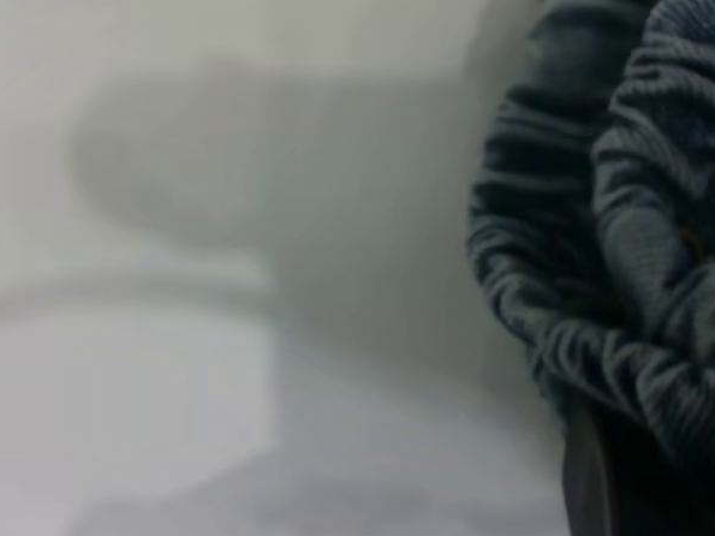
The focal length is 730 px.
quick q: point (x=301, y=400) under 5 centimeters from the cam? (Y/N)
N

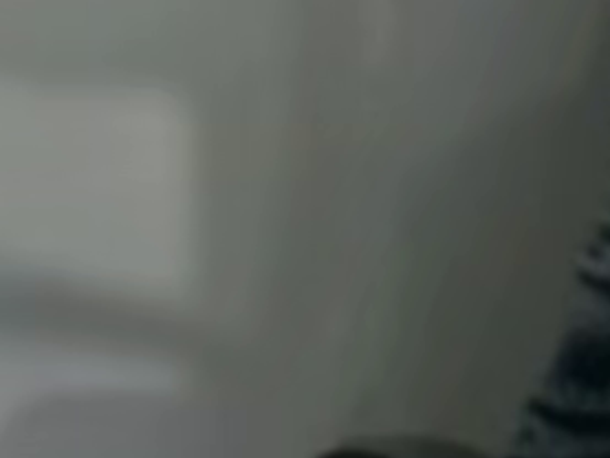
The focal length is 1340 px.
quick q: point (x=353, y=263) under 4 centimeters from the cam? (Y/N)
N

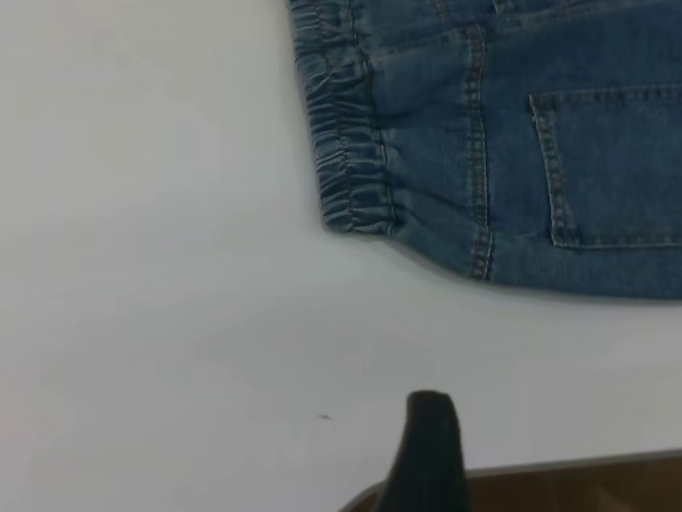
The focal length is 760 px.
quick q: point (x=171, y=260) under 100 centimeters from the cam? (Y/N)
Y

